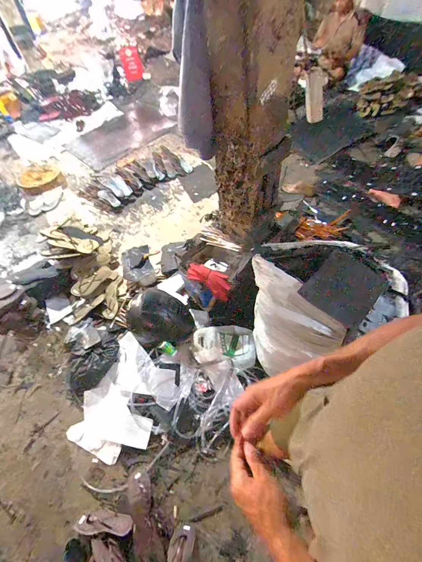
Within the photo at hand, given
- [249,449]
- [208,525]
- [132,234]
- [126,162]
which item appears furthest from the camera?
[126,162]

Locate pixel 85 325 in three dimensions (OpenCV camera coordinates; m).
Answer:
(-0.683, 0.241, 1.435)

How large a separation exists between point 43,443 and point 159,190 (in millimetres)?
1746

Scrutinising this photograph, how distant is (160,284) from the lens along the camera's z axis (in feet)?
5.249

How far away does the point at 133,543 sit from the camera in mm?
968

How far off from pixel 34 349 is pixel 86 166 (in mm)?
1621

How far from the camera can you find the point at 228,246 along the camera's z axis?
131.8 centimetres

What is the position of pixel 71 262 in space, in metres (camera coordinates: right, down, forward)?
(-0.809, -0.105, 1.529)

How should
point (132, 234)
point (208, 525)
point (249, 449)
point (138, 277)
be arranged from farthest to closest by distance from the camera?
point (132, 234) > point (138, 277) > point (208, 525) > point (249, 449)

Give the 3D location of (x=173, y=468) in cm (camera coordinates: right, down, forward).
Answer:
(-15.9, 79.7, 112.0)

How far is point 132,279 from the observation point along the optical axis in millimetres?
1546

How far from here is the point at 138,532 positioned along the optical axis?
38.94 inches

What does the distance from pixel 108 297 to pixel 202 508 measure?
43.69 inches

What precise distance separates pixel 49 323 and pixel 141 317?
1.949 ft

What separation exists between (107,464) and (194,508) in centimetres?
41.4

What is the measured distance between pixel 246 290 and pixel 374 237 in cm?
114.4

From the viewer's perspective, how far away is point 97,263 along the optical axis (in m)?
1.609

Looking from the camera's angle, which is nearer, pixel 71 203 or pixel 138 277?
pixel 138 277

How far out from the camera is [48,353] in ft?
4.806

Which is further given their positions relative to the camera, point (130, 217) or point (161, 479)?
point (130, 217)

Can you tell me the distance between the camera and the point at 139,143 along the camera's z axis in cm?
251.7

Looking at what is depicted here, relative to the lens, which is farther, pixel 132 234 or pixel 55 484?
pixel 132 234

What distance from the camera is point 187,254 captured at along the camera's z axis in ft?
4.487
